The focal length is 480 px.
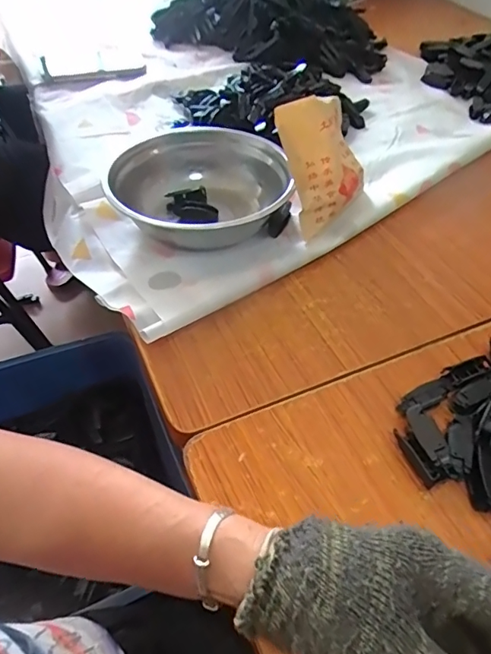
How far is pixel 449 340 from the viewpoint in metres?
0.449

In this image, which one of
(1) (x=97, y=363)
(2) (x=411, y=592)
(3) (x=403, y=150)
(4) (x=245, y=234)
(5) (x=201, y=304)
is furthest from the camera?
(1) (x=97, y=363)

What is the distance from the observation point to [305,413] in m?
0.394

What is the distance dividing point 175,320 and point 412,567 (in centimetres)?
26.0

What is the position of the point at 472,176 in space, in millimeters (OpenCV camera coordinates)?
(300, -199, 627)

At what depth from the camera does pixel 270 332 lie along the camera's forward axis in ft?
1.457

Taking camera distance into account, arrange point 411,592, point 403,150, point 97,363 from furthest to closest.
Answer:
1. point 97,363
2. point 403,150
3. point 411,592

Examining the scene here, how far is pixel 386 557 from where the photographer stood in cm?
23.8

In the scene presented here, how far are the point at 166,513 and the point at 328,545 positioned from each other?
0.314ft

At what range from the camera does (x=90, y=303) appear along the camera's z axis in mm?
1268

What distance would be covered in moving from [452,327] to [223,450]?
25.4cm

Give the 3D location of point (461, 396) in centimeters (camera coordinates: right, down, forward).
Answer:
(17.8, 5.7, 39.3)

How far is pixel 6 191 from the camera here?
2.469 feet

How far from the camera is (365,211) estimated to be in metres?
0.561

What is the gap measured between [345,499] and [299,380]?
107mm

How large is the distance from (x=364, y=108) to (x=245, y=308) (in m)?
0.485

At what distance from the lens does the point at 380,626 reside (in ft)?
0.727

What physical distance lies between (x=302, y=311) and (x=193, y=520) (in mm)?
245

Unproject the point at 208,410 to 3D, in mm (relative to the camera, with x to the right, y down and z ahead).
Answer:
(-30, 68, 390)

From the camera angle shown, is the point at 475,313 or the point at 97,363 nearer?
the point at 475,313

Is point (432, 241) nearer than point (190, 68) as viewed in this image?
Yes

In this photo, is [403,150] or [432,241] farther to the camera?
[403,150]

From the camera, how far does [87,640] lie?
1.325ft
